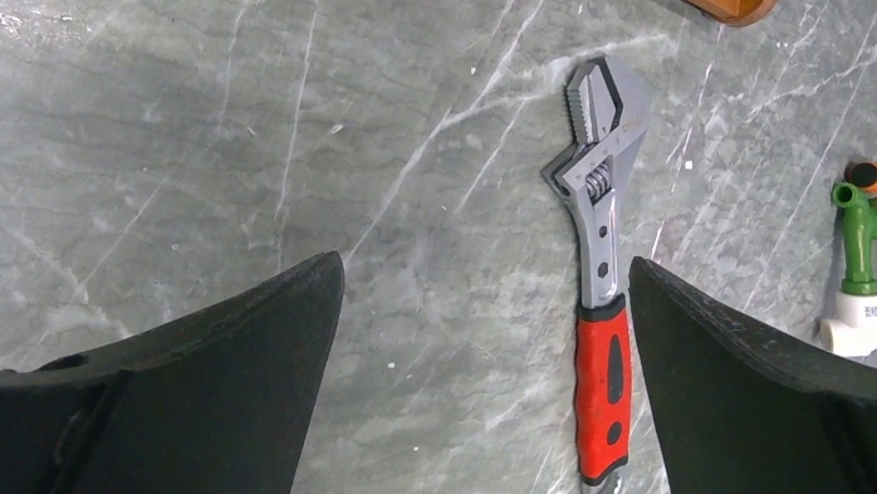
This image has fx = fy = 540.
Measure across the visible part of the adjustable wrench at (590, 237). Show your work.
Real span ≈ 20.8 cm
Opposite edges: (577, 443), (602, 57)
Span in pixels = sqrt((602 - 577)^2 + (443 - 57)^2) = 387 px
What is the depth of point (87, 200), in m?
0.153
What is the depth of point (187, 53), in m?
0.162
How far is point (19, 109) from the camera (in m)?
0.141
